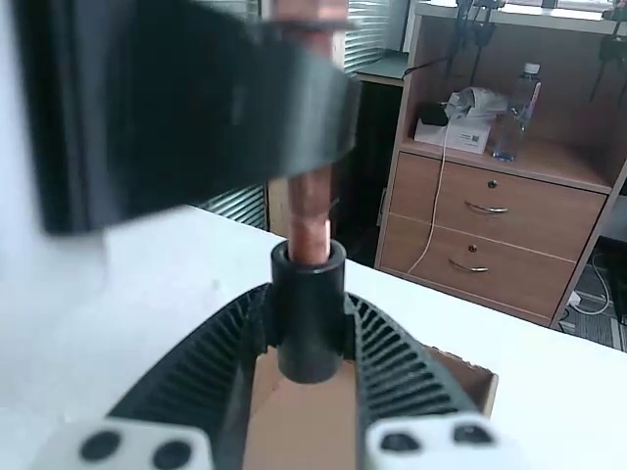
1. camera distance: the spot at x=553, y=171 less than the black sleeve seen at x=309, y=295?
No.
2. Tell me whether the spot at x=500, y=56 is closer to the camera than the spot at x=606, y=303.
Yes.
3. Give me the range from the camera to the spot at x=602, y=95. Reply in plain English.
The distance between the lens and the spot at x=602, y=95 is 110.4 cm.
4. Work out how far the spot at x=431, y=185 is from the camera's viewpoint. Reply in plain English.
The distance from the camera to the spot at x=431, y=185 is 114.6 cm.
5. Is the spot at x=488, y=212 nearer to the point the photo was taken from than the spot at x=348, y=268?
No.
